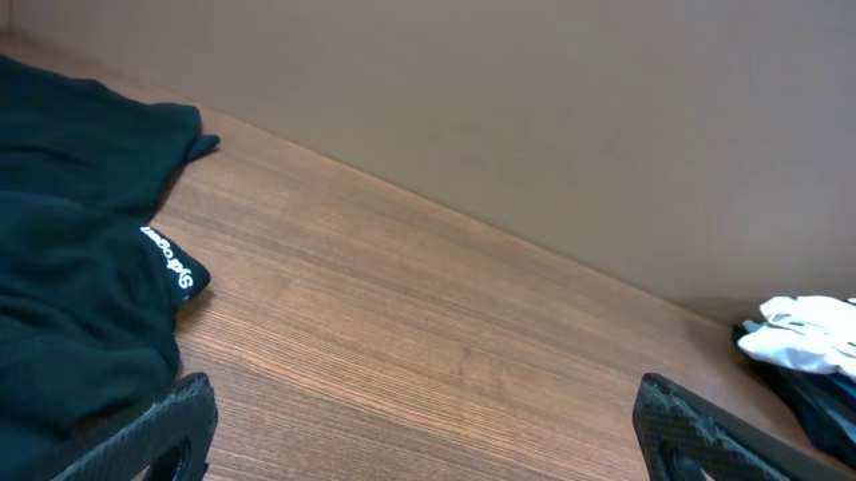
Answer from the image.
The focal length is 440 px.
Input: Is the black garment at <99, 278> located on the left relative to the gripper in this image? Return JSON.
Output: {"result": true}
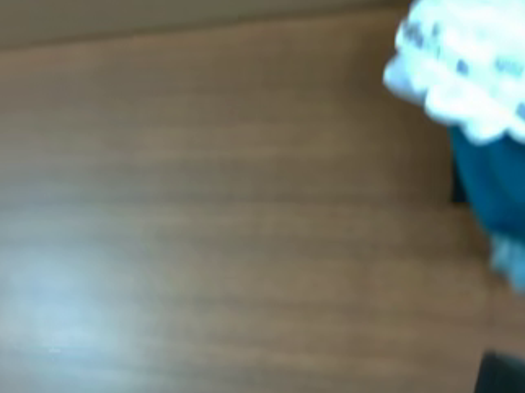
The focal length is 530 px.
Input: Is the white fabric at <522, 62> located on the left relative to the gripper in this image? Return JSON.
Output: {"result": false}
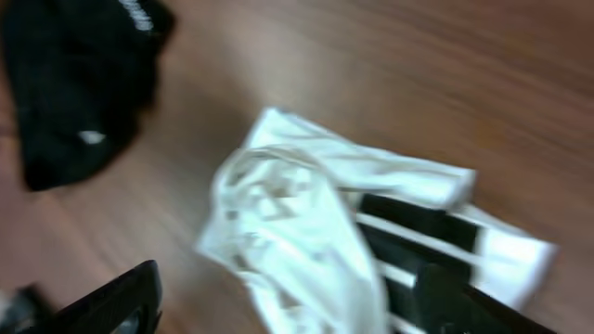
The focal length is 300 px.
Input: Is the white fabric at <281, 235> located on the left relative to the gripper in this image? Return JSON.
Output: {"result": true}
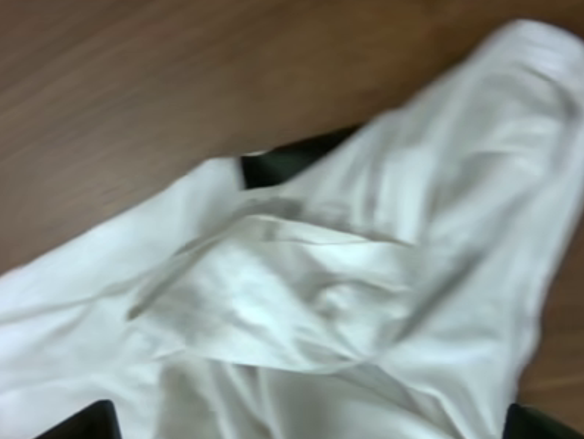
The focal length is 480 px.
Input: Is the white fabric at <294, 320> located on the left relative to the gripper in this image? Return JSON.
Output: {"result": true}
